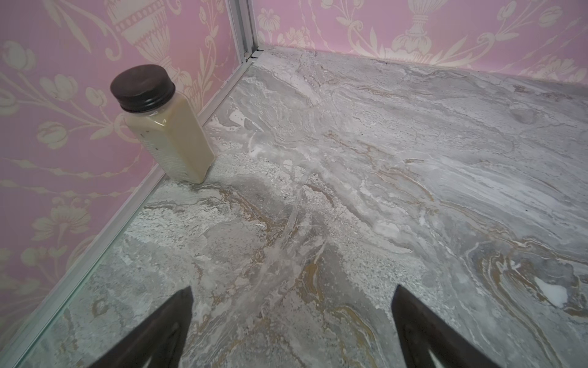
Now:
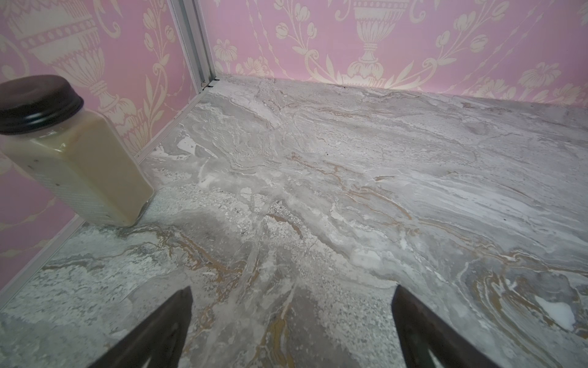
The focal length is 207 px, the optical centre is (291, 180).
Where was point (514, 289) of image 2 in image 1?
[516, 269]
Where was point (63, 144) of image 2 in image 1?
[164, 120]
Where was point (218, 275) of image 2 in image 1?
[267, 227]
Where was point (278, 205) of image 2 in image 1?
[315, 177]
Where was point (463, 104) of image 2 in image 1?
[515, 87]
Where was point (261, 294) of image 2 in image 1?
[299, 244]
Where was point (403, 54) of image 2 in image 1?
[457, 28]
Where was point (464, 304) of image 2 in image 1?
[467, 274]
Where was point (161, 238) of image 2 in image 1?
[223, 195]
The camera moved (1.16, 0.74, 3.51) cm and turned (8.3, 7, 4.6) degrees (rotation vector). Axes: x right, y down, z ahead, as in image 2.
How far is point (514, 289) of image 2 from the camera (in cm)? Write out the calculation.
Match in image 1: (516, 269)
Lens distortion: small, but non-square pixels can throw off triangulation
Depth by eye ~ 15.1 cm
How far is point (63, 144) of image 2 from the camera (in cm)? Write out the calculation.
Match in image 1: (164, 120)
Lens distortion: small
With the camera's turn undone = (164, 120) rotated by (-8.3, -7, -4.6) degrees = (127, 159)
Shift in x = 127 - 63 = 64 px
Pixels from centre = 127 - 291 = -164 px
Depth = (focal length * move right - pixels from centre * move ahead) / shift = (207 * 1.16 - (-164) * 3.51) / 64 = (240.12 - (-575.64)) / 64 = 815.76 / 64 = 12.7 cm
